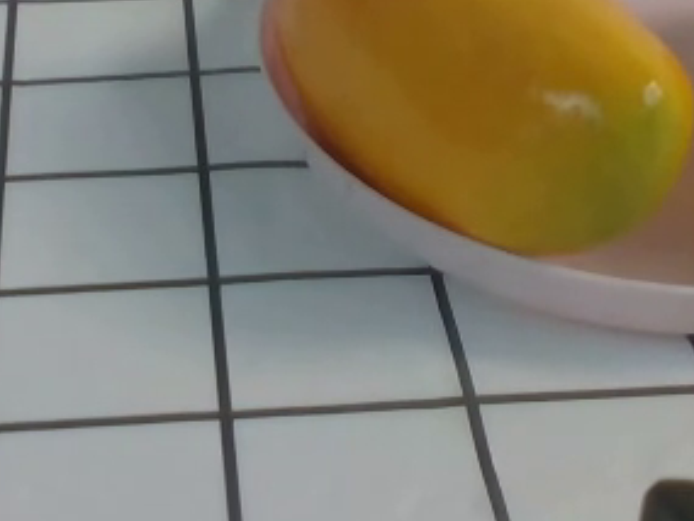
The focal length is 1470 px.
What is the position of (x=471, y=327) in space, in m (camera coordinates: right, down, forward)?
(0.025, 0.014, 0.307)

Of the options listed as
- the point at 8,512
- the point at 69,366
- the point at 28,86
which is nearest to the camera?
the point at 8,512

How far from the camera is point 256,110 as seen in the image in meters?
0.361

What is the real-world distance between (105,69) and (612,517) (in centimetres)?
17.6

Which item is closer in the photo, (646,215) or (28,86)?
(646,215)

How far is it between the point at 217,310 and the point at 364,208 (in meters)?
0.038

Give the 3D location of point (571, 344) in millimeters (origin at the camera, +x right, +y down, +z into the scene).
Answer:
(45, 17, 304)

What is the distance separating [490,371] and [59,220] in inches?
4.04

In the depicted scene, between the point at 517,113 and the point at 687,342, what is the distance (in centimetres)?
6.1

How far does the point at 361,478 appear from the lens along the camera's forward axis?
0.904 feet

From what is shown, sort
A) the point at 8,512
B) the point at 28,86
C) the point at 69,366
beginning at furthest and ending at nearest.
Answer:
the point at 28,86, the point at 69,366, the point at 8,512

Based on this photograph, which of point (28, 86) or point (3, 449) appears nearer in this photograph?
point (3, 449)

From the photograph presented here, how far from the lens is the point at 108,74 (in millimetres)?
371

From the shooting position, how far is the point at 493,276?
0.301 meters

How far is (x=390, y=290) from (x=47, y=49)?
0.124m

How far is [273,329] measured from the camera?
304mm

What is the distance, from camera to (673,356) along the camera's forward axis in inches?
11.90

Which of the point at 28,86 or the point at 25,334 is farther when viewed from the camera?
the point at 28,86

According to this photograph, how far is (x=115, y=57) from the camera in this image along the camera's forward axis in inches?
14.82

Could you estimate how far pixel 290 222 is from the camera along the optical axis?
0.329 m

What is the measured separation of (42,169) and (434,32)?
0.103 metres

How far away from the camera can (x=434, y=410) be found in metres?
0.289

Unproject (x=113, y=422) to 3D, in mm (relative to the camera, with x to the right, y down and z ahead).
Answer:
(-45, 32, 283)
